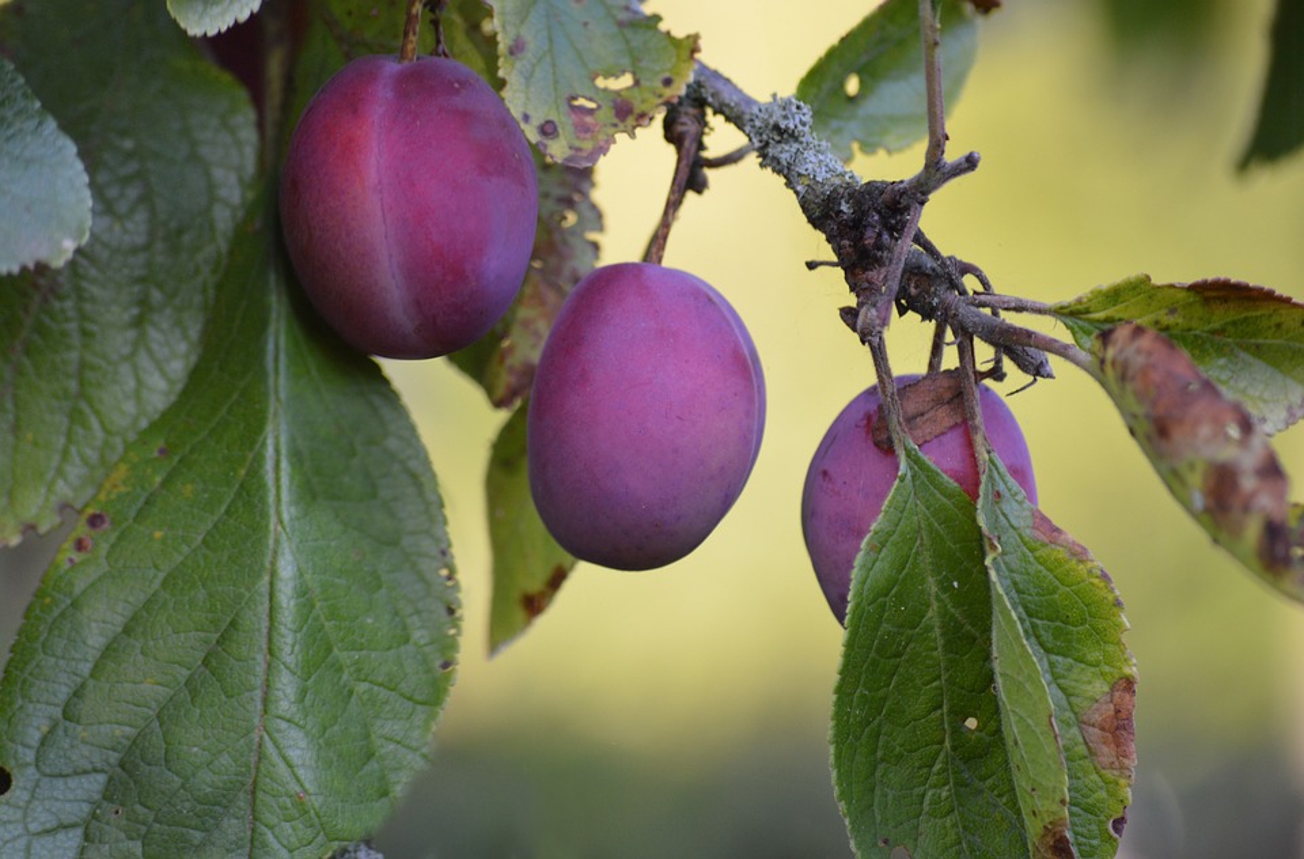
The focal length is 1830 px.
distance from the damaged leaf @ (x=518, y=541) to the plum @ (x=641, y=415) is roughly 68 millimeters
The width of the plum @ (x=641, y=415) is 35 millimeters.
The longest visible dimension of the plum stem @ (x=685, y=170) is 26 millimeters.
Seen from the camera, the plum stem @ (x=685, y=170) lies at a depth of 282 millimeters.
